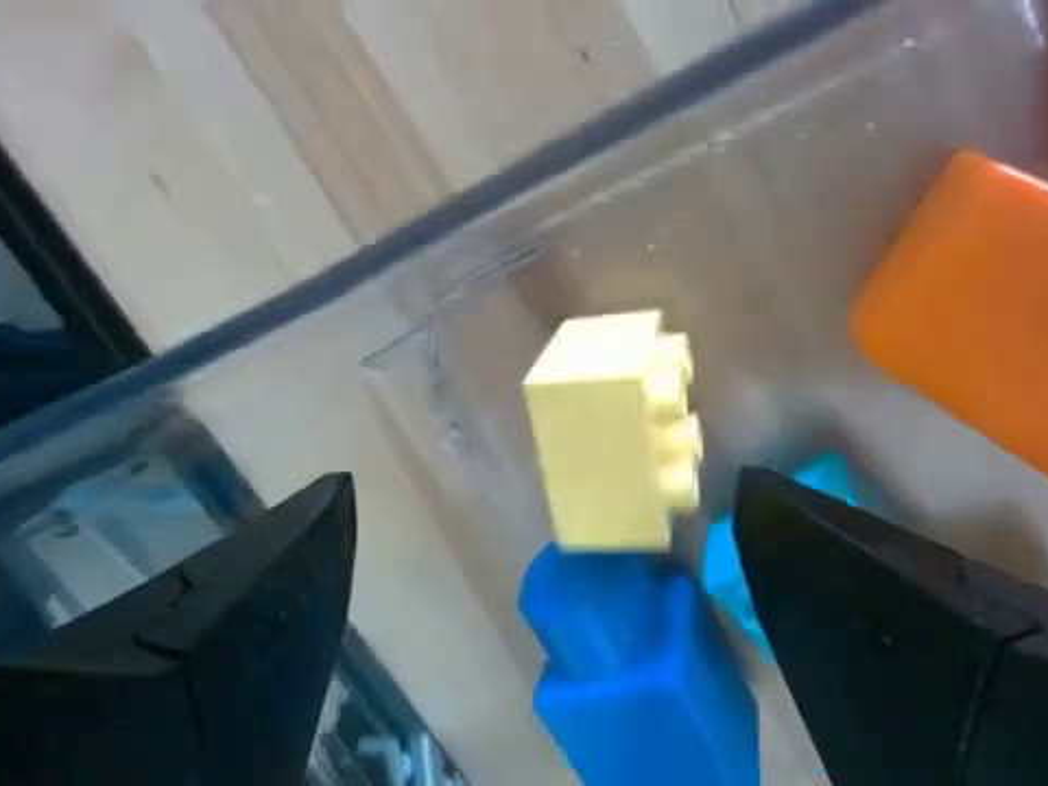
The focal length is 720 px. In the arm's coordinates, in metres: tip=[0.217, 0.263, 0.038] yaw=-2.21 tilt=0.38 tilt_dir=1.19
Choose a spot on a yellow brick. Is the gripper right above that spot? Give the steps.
Yellow brick: pixel (616, 433)
Where the gripper would land: (581, 476)
Gap right in the image ~ 0.005 m
Gap up in the image ~ 0.009 m
Image right, in the arm's axes = (cos(yaw), sin(yaw)) = (cos(-2.21), sin(-2.21)) = (-0.597, -0.803)
Image up, in the arm's axes = (-sin(yaw), cos(yaw)) = (0.803, -0.597)
Move = gap right * image right + gap up * image up = 0.005 * (-0.597, -0.803) + 0.009 * (0.803, -0.597) = (0.004, -0.009) m
New position = tip + move = (0.217, 0.263) + (0.004, -0.009) = (0.221, 0.254) m
Distance to move = sqrt(0.004**2 + (-0.009)**2) = 0.010 m
Lined up (within 0.02 m)? 0.010 < 0.02, so yes
